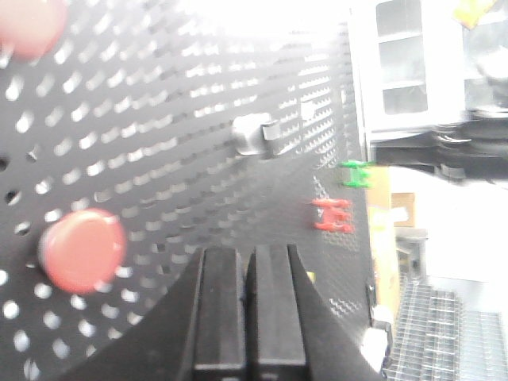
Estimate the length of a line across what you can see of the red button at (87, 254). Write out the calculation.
Physical span ≈ 3.9 cm
Endpoints: (62, 219), (108, 282)
Apparent span = √((108 − 62)² + (282 − 219)²) = 78 px
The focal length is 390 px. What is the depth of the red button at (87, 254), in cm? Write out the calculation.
Distance from the camera = focal length × physical span ÷ apparent span = 390 × 3.9 ÷ 78 = 19.5 cm
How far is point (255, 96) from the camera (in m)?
0.37
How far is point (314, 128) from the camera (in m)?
0.52
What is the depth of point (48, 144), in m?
0.19
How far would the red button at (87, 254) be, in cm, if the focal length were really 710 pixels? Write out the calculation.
Distance from the camera = focal length × physical span ÷ apparent span = 710 × 3.9 ÷ 78 = 35.5 cm
